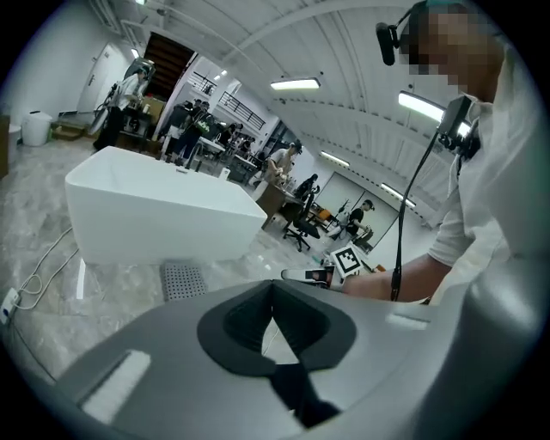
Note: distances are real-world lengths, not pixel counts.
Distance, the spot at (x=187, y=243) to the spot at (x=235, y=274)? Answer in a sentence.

In the real scene, the spot at (x=187, y=243) and the spot at (x=235, y=274) are separated by 0.55m, point to point.

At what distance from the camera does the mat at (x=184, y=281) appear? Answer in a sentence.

Seen from the camera, the mat at (x=184, y=281) lies at a depth of 0.75m.

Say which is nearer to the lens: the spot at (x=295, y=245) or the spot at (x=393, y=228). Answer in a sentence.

The spot at (x=295, y=245) and the spot at (x=393, y=228) differ in depth, and the closer of them is the spot at (x=295, y=245).

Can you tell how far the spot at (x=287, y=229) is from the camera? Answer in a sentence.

As far as I can tell, the spot at (x=287, y=229) is 2.81m from the camera.

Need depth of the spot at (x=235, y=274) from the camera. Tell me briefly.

From the lens, the spot at (x=235, y=274) is about 1.15m away.

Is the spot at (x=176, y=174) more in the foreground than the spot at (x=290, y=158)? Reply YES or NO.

YES

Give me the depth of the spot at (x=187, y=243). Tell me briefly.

The spot at (x=187, y=243) is at a depth of 0.82m.

